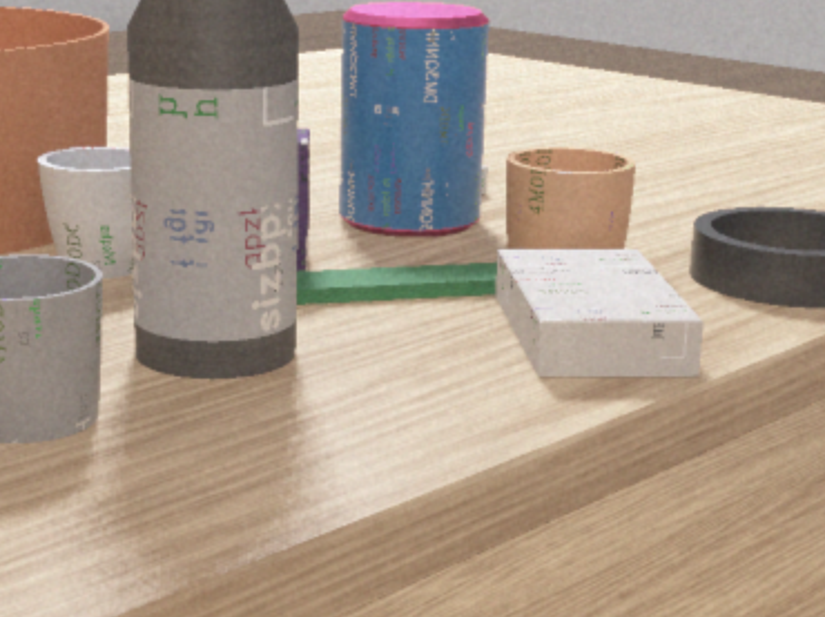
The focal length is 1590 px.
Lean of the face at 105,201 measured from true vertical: 7°
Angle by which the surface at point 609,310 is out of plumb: 89°
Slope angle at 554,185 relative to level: 89°
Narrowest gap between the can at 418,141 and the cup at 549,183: 3 centimetres
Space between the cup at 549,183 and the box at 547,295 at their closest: 4 centimetres
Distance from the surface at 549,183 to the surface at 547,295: 11 centimetres
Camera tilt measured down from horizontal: 17°
